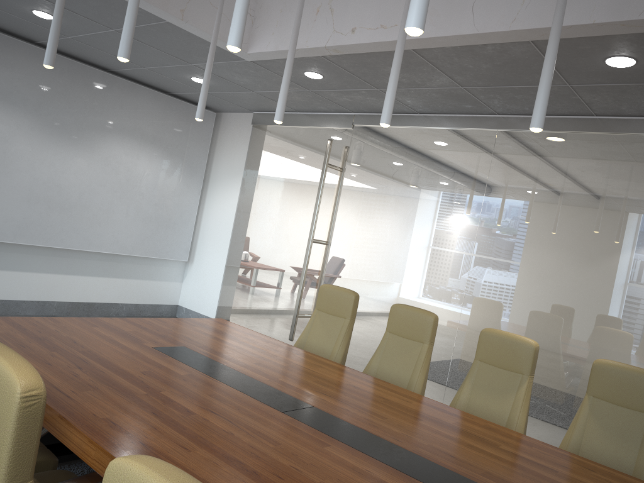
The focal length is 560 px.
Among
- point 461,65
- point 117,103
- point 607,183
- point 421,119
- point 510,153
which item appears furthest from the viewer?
point 117,103

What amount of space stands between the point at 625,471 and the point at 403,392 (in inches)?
55.2

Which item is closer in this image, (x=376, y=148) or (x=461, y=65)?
(x=461, y=65)

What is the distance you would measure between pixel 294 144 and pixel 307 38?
3.02 metres

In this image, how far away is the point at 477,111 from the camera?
613 centimetres

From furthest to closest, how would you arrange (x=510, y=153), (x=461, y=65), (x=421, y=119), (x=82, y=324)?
(x=421, y=119) > (x=510, y=153) > (x=461, y=65) > (x=82, y=324)

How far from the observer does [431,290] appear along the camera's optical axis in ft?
21.1

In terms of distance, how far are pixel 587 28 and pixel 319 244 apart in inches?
179

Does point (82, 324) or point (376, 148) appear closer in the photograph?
point (82, 324)

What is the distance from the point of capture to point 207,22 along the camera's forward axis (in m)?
5.21

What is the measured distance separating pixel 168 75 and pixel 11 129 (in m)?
2.02

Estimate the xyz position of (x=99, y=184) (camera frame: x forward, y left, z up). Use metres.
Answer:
(7.80, 3.12, 0.80)

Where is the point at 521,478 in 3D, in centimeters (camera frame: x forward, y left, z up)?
(264, -94, -112)

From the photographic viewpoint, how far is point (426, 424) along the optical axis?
3185mm

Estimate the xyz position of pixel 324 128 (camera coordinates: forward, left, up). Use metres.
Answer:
(7.74, -0.04, 1.57)

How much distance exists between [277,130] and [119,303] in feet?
11.7

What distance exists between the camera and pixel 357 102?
22.3ft

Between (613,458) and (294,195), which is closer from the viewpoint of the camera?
(613,458)

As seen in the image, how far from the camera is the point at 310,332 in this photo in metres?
5.13

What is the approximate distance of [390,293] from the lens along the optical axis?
22.2 feet

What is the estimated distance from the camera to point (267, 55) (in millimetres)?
5552

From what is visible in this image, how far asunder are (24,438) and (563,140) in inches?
221

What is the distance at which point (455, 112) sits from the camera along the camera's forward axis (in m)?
6.36
